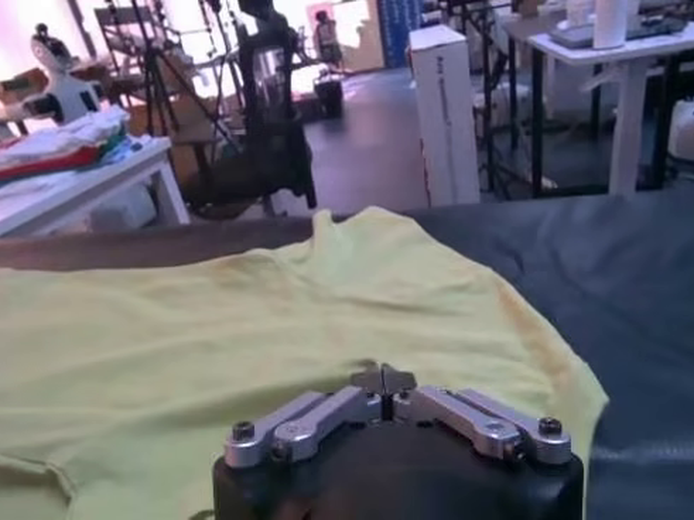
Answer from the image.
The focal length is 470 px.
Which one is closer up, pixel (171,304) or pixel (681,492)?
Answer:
pixel (681,492)
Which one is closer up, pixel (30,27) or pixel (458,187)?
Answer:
pixel (458,187)
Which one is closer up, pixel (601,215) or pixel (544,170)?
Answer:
pixel (601,215)
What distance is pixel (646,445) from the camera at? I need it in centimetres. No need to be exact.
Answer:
20
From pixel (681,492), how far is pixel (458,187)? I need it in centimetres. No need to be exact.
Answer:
95
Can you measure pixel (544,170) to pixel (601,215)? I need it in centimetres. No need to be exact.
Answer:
232
